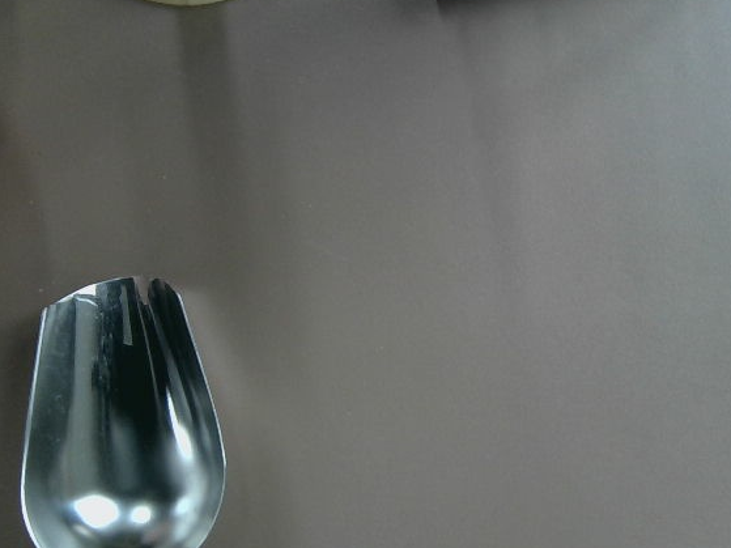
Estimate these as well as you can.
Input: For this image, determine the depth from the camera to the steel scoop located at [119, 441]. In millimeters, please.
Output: 305 millimeters.
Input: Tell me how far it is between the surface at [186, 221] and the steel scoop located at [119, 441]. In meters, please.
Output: 0.118 meters.
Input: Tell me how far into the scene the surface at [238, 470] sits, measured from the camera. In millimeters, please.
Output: 328 millimeters.
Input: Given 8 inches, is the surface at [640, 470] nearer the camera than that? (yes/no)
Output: No.
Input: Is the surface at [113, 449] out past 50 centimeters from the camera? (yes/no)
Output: No.
